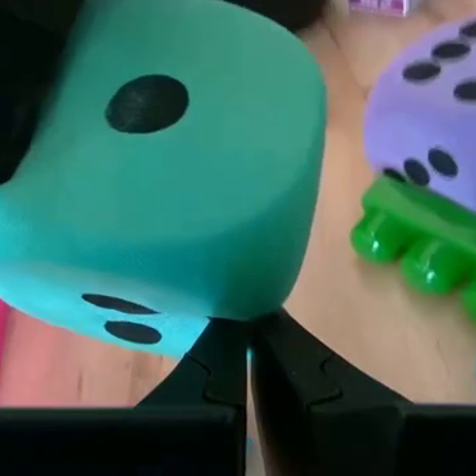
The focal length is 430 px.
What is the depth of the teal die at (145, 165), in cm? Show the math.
Real size ≈ 6.0 cm
Opposite edges: (36, 135), (312, 212)
Size in the image = √((312 − 36)² + (212 − 135)²) = 287 px
Depth = focal length × real size ÷ size in the image = 430 × 6.0 ÷ 287 = 9.0 cm
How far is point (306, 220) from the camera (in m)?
0.09
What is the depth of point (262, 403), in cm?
8.4
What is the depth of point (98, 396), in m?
0.25
